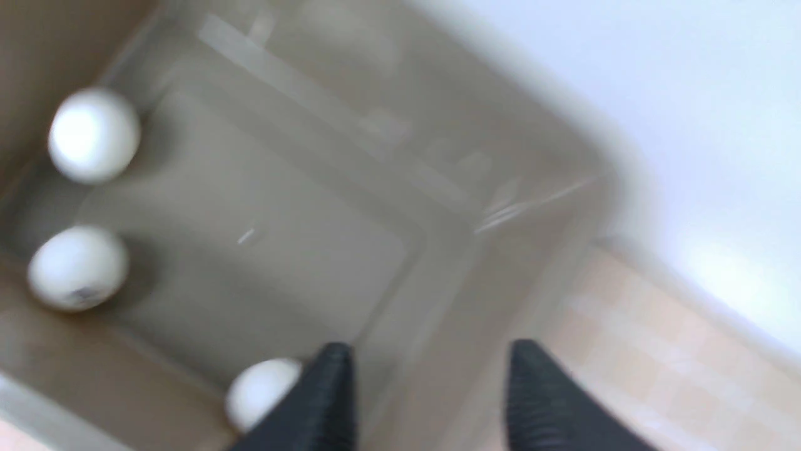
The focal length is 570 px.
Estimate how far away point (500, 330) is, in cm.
27.6
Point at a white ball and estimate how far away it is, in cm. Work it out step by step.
Pixel: (79, 264)
Endpoints: (60, 232), (96, 304)
Size in pixels = √((96 − 60)² + (304 − 232)²) = 80 px
True size ≈ 4.0 cm
Depth = focal length × true size / size in pixels = 570 × 4.0 / 80 = 28.5 cm
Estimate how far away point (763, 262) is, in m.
0.31
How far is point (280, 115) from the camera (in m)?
0.34
